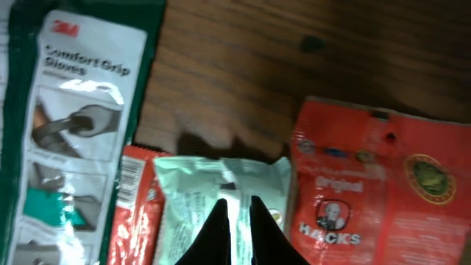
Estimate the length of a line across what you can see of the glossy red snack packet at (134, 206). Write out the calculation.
Physical span ≈ 2.9 cm
Opposite edges: (116, 204), (162, 211)
Span in the image = √((162 - 116)² + (211 - 204)²) = 47 px
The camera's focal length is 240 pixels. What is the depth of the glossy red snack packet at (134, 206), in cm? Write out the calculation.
Depth = focal length · physical span / span in the image = 240 · 2.9 / 47 = 14.8 cm
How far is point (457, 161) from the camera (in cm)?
13.9
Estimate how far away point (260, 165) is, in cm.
14.3
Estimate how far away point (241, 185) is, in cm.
13.2
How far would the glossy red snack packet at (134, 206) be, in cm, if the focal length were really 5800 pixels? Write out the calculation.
Depth = focal length · physical span / span in the image = 5800 · 2.9 / 47 = 357.9 cm
